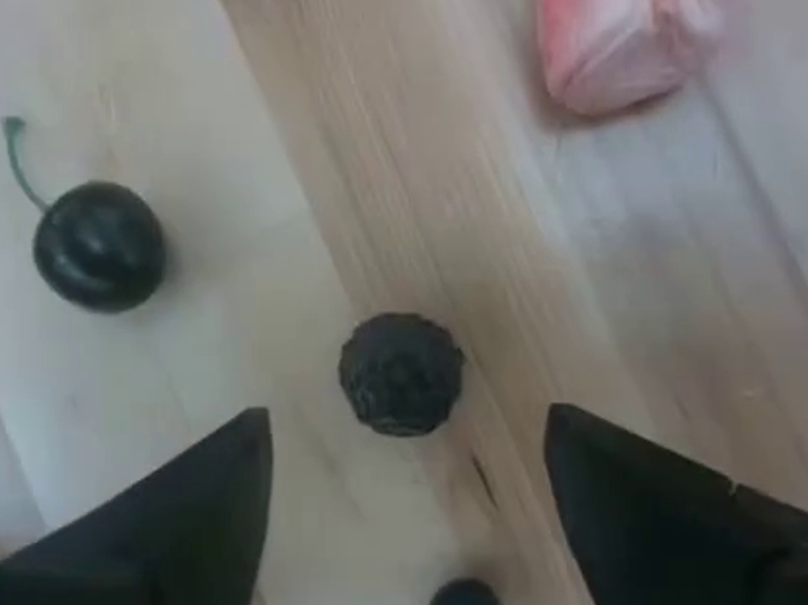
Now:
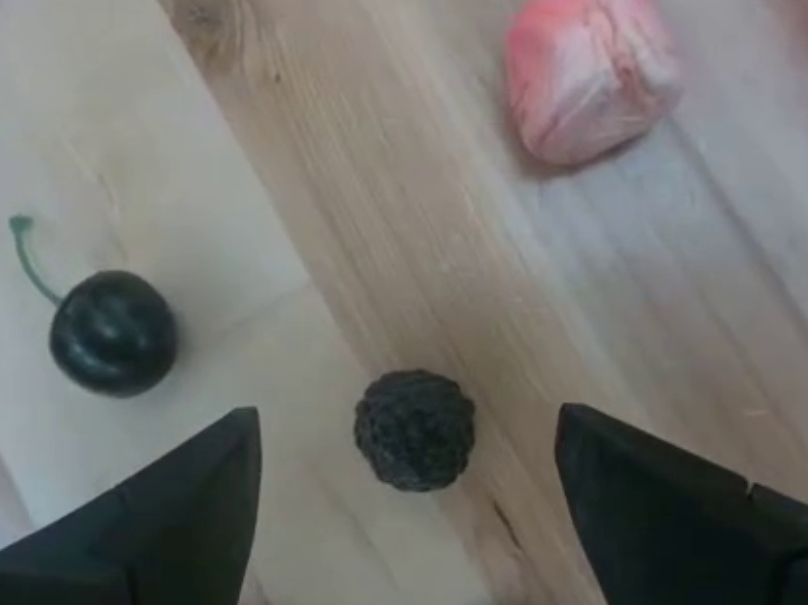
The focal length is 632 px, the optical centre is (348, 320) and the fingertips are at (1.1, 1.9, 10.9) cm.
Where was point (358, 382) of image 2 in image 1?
[347, 319]
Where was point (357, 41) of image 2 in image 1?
out of view
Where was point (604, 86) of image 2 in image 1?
[639, 31]
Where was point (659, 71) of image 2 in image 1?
[700, 19]
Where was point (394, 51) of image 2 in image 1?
out of view
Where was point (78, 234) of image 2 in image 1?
[71, 141]
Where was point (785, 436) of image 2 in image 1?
[777, 420]
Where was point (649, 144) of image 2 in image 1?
[679, 101]
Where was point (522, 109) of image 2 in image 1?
[548, 50]
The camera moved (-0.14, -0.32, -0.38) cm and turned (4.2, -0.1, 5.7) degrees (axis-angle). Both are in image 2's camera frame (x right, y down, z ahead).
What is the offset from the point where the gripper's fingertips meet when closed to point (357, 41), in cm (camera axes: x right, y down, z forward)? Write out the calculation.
Match in image 1: out of view, so can't triangulate
Estimated depth ≈ 13.1 cm
Right of the camera = (x - centre x) * depth / focal length = (357 - 348) * 13.1 / 632 = 0.2 cm
Down from the camera = (y - centre y) * depth / focal length = (41 - 320) * 13.1 / 632 = -5.8 cm
Offset = (right, down, depth) - fingertips = (0.2, -5.8, 13.1) - (1.1, 1.9, 10.9) = (-0.9, -7.7, 2.2) cm
Would the fingertips close on that exact spot? no
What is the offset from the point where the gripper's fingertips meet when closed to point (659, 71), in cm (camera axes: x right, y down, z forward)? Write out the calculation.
Match in image 1: (700, 19)
Lens distortion: small
With the camera's turn undone = (700, 19) rotated by (-4.2, 0.1, -5.7) degrees = (661, 42)
Parallax in y = 42 - 71 = -29 px
Pixels from centre = 42 - 320 = -278 px
Depth = (focal length * move down - pixels from centre * move ahead) / parallax = (632 * (-0.32) - (-278) * (-0.38)) / (-29) = (-202.24 - 105.64) / (-29) = -307.88 / (-29) = 10.6 cm
Right of the camera = (x - centre x) * depth / focal length = (659 - 348) * 10.6 / 632 = 5.2 cm
Down from the camera = (y - centre y) * depth / focal length = (71 - 320) * 10.6 / 632 = -4.2 cm
Offset = (right, down, depth) - fingertips = (5.2, -4.2, 10.6) - (1.1, 1.9, 10.9) = (4.1, -6.1, -0.3) cm
Would the fingertips close on that exact spot? no
